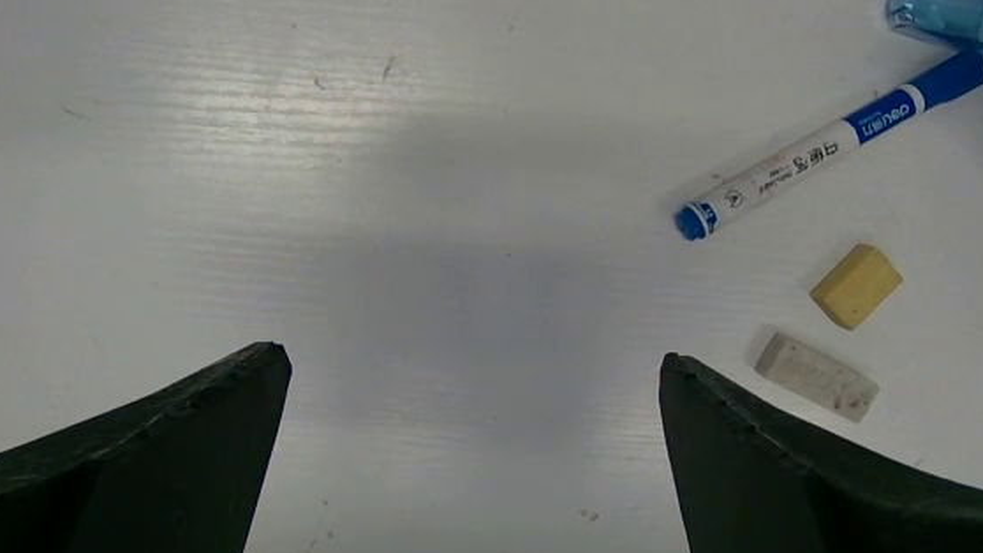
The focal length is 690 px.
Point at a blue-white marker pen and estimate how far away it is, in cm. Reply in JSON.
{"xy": [960, 74], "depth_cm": 28.6}
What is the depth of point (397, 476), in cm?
29.8
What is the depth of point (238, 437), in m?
0.13
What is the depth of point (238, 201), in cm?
26.7
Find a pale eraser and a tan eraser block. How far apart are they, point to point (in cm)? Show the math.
Pale eraser: at (791, 365), depth ~ 30.3 cm
Tan eraser block: at (855, 289), depth ~ 29.8 cm
Difference in the image plane ~ 4.2 cm
Depth difference = 30.3 - 29.8 = 0.5 cm
Total distance = sqrt(difference in the image plane**2 + depth difference**2) = sqrt(4.2**2 + 0.5**2) = 4.2 cm
